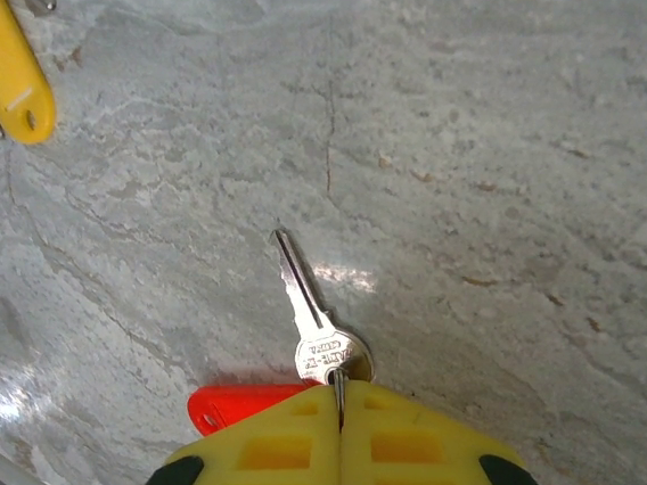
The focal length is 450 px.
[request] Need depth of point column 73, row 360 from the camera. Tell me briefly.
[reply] I'd say 15.1cm.
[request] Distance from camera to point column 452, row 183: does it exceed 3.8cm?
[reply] yes
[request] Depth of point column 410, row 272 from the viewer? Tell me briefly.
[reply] 8.3cm.
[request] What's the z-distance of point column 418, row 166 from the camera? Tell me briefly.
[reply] Close to 7.7cm.
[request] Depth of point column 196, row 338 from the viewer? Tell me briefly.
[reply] Around 11.8cm.
